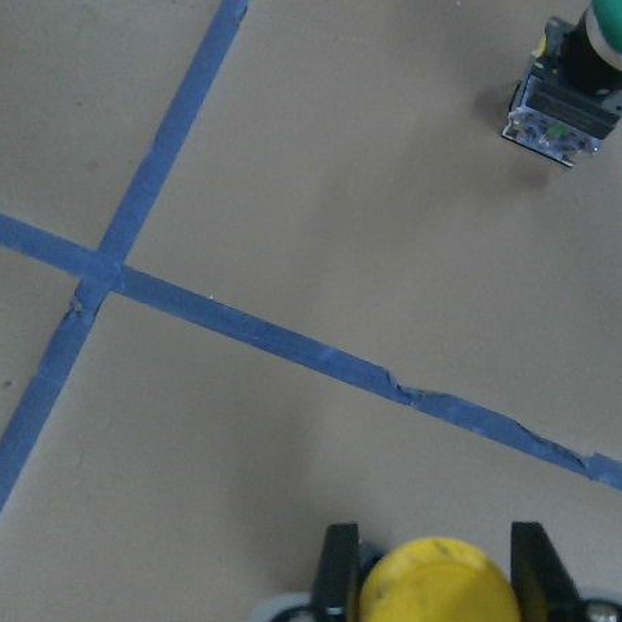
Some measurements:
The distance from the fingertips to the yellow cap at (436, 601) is 1.6 cm.
